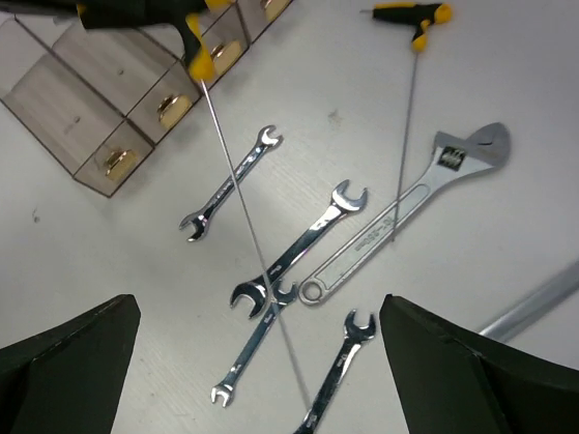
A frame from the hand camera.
<question>If a gripper meant to grasp the rightmost of the big silver adjustable wrench at (416, 197) or the silver open-ended wrenches at (297, 249) in the image slipped onto the other one, which did it end up grasping?</question>
<answer>the silver open-ended wrenches</answer>
<question>If the big silver adjustable wrench at (416, 197) and the silver open-ended wrenches at (297, 249) were swept rightward together in the camera's view, which of the big silver adjustable wrench at (416, 197) or the silver open-ended wrenches at (297, 249) would be at the back, liable to be bumped from behind?</question>
<answer>the silver open-ended wrenches</answer>
